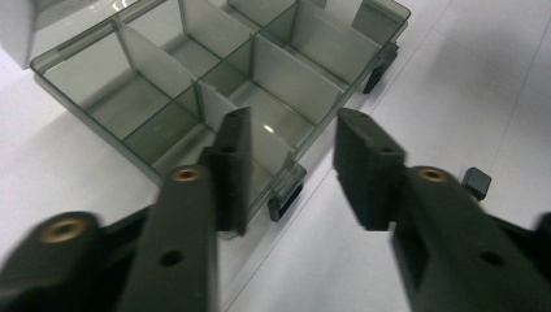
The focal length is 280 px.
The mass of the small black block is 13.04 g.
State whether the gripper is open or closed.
The gripper is open.
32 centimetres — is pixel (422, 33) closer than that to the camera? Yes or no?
yes
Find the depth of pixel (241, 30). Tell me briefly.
17.1 centimetres from the camera.
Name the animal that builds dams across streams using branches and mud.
The beaver.
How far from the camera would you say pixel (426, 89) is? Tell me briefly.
22.5 centimetres, roughly.
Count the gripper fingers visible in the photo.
Two fingers.
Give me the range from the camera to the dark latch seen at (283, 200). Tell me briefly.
Somewhere near 14.1 centimetres.
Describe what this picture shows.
A dark robot gripper is held over a pale surface with a translucent grey compartment box and a small black block on it.
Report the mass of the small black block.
The small black block has a mass of 13.04 g.
